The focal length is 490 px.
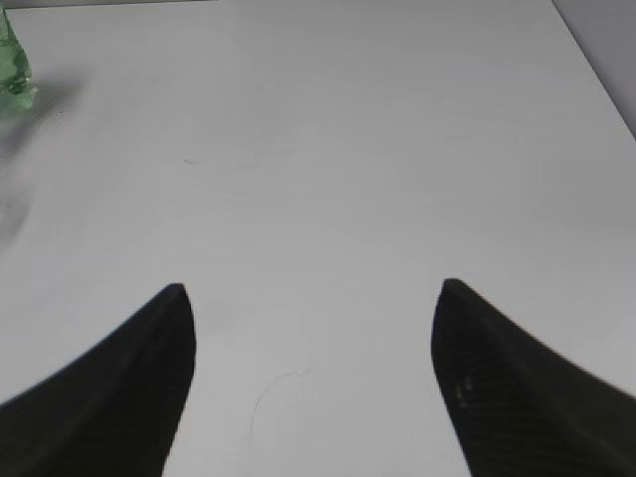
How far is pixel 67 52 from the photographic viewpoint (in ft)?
1.647

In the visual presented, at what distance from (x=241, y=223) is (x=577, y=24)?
415 mm

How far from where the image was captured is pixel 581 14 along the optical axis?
1.647 ft

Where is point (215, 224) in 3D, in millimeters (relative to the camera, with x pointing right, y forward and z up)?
(-72, 336, -3)

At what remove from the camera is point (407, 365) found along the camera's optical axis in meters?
0.264

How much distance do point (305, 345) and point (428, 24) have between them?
38.0 centimetres

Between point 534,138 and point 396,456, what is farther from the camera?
point 534,138

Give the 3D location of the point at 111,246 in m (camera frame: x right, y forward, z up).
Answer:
(-0.138, 0.325, -0.018)

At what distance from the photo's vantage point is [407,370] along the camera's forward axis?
10.31 inches

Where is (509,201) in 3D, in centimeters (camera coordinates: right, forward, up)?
(13.2, 34.1, 1.3)

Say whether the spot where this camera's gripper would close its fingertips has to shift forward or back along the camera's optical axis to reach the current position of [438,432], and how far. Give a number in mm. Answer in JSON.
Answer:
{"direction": "forward", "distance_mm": 120}

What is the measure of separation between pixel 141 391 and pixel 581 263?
0.291 m

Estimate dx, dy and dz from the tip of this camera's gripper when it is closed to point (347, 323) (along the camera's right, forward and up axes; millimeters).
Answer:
(17, 160, -34)

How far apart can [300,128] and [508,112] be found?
173 millimetres

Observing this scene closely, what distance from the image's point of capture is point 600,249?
1.022 feet

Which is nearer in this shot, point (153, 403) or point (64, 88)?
point (153, 403)

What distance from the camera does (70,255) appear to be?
12.62 inches

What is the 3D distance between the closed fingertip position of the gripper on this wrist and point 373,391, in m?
0.151

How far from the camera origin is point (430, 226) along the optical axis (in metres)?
0.328

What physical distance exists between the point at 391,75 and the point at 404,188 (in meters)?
0.150

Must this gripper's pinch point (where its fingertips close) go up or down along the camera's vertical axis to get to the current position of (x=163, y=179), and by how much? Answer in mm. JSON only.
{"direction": "up", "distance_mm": 56}

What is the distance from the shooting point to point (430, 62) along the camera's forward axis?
0.465m

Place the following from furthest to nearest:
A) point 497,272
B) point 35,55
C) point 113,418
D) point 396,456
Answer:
point 35,55 → point 497,272 → point 396,456 → point 113,418

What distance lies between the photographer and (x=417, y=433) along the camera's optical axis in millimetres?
241

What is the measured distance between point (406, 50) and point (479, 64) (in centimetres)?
7.0

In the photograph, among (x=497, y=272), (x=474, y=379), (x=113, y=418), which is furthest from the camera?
(x=497, y=272)
